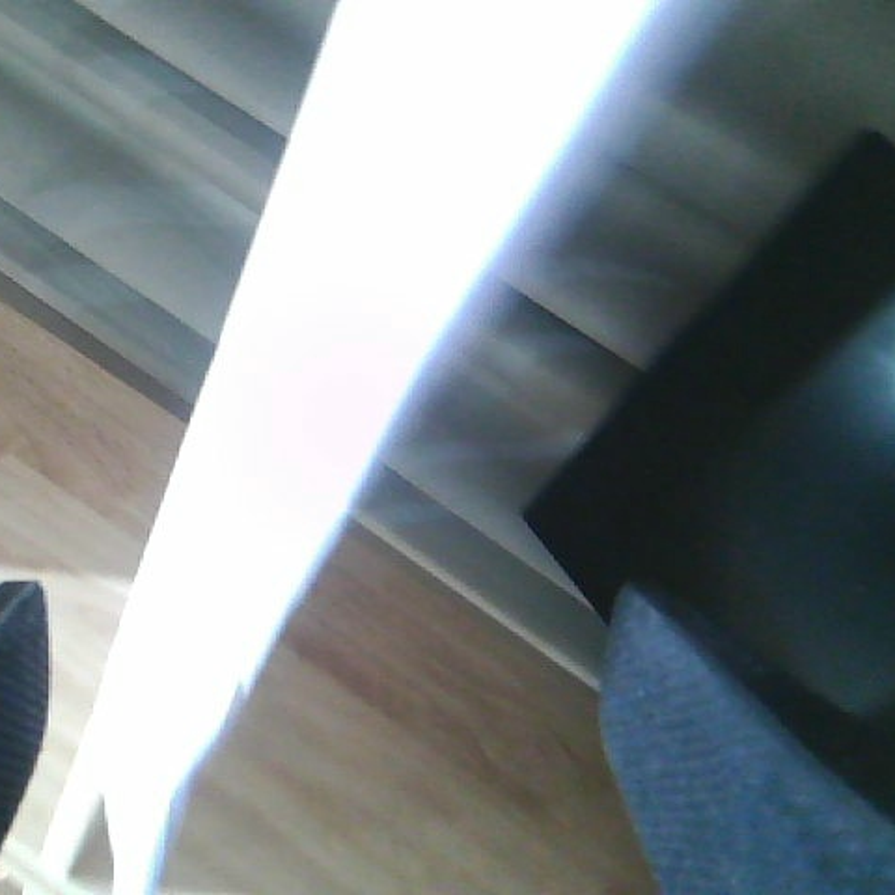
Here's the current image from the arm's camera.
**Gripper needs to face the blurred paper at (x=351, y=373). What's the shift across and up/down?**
0.2 cm to the right, 3.9 cm up

